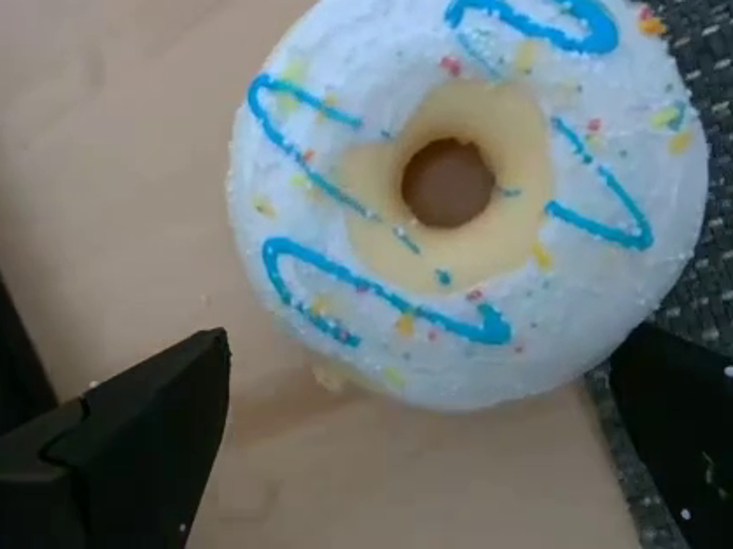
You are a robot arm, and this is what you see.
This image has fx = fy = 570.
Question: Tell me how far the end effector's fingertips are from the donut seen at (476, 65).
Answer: About 5.1 cm.

